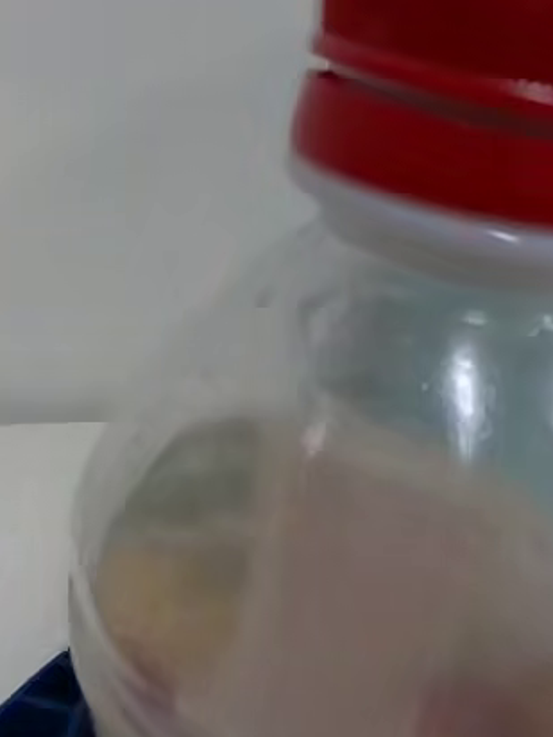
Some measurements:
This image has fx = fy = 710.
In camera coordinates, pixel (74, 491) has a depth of 29.3 cm.
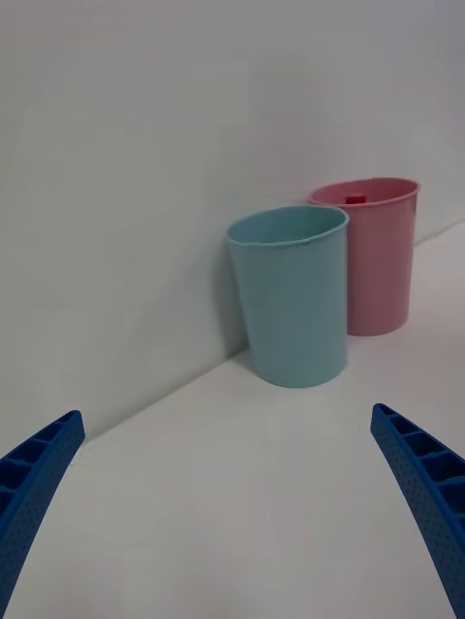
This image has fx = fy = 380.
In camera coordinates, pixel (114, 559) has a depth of 37.1 cm.
